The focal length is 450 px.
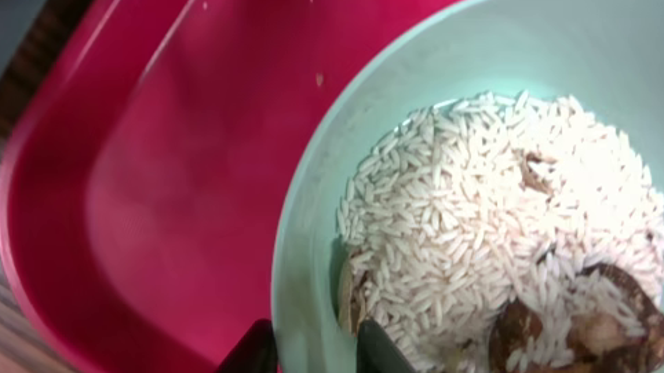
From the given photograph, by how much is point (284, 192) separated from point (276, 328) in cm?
5.3

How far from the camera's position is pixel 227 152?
12.9 centimetres

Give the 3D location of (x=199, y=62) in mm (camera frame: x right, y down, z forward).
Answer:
(-38, -36, 127)

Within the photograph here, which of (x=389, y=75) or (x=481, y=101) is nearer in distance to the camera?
(x=389, y=75)

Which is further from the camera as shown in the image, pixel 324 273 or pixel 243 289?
pixel 243 289

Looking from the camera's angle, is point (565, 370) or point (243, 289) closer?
point (565, 370)

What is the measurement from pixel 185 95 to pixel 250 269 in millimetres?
54

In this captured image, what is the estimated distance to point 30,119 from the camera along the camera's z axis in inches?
4.43

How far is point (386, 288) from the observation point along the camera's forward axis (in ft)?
0.39

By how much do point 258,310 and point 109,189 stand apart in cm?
5.6

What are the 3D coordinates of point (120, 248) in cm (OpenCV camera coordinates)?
(-6.2, 1.8, 12.9)

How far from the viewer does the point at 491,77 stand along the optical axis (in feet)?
0.37

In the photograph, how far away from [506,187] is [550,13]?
4.5 cm

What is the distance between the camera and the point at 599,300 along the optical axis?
11.1cm

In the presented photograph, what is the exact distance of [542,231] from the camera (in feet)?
0.39

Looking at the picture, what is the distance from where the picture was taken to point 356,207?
0.385 feet

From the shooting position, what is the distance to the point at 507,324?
11.3 centimetres

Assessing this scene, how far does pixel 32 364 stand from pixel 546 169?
157 millimetres

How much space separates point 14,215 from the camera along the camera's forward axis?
11.4 centimetres

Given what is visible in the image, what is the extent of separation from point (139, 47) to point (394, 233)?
3.42 inches

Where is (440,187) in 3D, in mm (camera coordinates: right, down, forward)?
(28, 0, 118)
